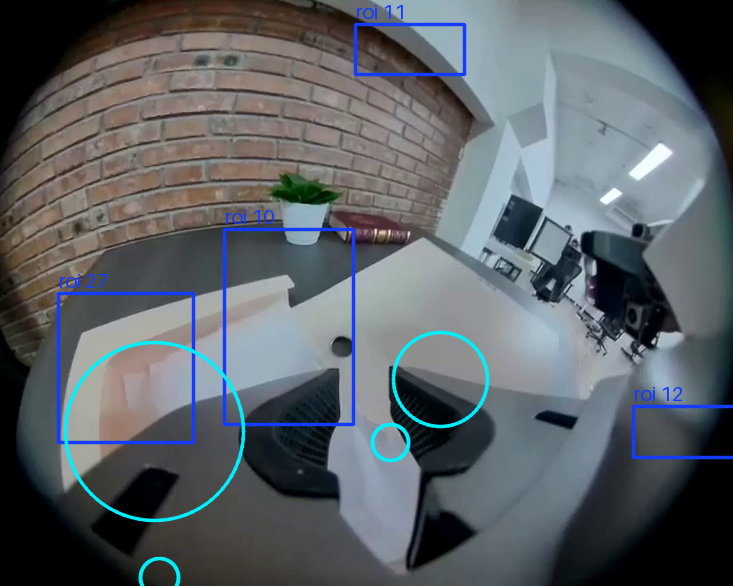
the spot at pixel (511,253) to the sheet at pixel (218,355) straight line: 175.1 centimetres
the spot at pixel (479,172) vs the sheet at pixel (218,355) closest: the sheet at pixel (218,355)
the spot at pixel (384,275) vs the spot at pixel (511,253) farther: the spot at pixel (511,253)
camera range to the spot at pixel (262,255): 31.2 centimetres
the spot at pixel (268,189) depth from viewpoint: 41.1 centimetres
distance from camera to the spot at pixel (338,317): 21.4 centimetres
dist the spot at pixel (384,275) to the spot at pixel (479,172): 93.5 centimetres
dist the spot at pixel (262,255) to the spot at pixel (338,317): 22.1 centimetres
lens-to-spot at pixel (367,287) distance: 25.5 centimetres
